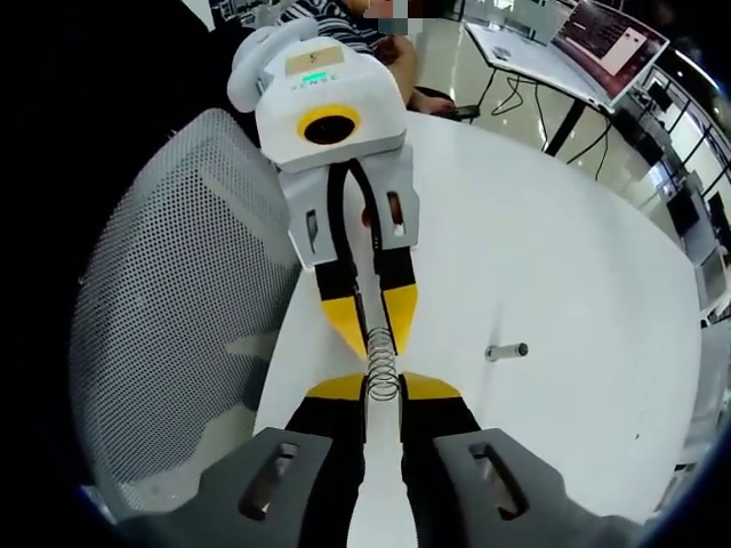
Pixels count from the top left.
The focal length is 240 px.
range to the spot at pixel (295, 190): 13 cm.
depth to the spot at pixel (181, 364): 15 cm.
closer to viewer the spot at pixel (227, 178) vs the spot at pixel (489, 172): The spot at pixel (227, 178).
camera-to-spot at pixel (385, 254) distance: 14 cm.
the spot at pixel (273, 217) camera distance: 23 cm.
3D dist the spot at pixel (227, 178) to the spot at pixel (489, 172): 32 cm.
